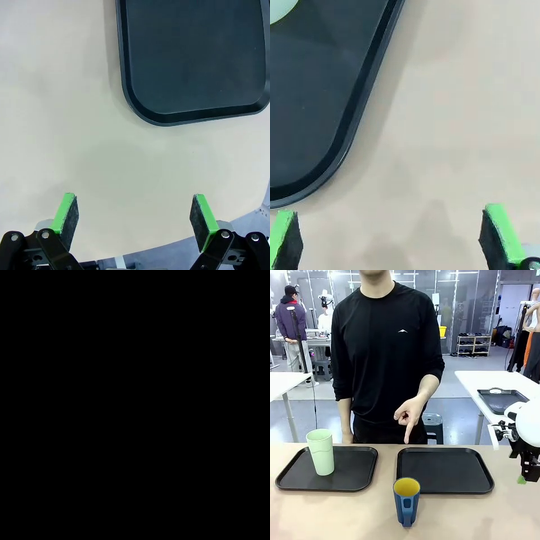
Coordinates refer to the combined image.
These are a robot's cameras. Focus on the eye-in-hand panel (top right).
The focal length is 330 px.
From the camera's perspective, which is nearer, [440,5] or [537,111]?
[537,111]

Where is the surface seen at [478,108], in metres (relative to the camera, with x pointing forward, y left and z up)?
(0.207, -0.047, 0.017)

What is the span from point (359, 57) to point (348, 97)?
29 mm

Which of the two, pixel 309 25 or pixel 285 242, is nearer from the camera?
pixel 285 242

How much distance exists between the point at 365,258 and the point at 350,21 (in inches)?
6.32

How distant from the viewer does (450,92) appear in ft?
0.688

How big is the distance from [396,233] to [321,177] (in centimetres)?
5.5

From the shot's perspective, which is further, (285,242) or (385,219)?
(385,219)

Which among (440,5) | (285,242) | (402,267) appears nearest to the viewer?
(285,242)

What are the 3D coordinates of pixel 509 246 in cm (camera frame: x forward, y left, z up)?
(10.7, -3.7, -3.9)

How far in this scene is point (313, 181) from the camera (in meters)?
0.184

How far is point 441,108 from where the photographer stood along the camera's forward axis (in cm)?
20.7

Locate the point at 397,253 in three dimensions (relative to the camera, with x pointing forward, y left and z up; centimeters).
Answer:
(18.3, 0.4, -6.9)

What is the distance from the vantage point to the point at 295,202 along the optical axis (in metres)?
0.181

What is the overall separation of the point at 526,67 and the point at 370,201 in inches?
5.43

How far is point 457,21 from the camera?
225 mm

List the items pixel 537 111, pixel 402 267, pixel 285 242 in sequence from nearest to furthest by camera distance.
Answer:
pixel 285 242 → pixel 402 267 → pixel 537 111

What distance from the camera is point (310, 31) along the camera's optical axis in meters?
0.220

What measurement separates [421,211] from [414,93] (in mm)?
74

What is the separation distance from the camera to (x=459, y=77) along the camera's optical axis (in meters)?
0.213

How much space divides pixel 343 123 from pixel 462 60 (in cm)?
9.0

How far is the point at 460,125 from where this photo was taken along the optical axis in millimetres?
203

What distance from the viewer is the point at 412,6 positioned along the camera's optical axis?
228mm
